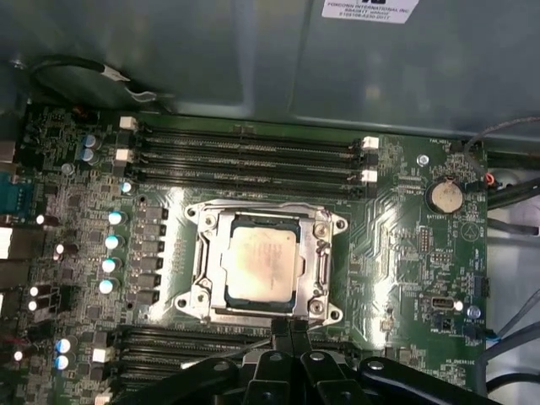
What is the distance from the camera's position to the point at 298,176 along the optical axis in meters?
0.212

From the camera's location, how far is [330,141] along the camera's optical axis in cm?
21.5

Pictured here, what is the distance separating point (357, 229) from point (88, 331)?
0.581 ft

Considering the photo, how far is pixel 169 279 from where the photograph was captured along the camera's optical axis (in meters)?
0.206

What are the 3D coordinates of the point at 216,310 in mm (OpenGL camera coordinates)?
(-31, -63, -202)

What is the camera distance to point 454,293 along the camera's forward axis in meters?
0.209

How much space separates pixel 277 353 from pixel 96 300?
0.141 metres

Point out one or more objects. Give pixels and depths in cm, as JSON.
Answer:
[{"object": "thin metal lever rod", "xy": [232, 348], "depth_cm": 19.9}, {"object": "cpu cover", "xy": [320, 257], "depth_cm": 20.4}]

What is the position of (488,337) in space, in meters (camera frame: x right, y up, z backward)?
(0.126, -0.076, -0.190)

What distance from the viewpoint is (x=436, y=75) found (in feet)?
0.495

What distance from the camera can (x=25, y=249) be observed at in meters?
0.192

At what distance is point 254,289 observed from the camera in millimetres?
199

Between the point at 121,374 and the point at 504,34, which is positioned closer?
the point at 504,34

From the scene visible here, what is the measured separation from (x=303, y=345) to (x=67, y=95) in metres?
0.194

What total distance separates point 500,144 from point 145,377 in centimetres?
26.9

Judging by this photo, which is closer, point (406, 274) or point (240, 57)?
point (240, 57)

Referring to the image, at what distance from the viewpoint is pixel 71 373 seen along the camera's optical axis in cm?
19.8
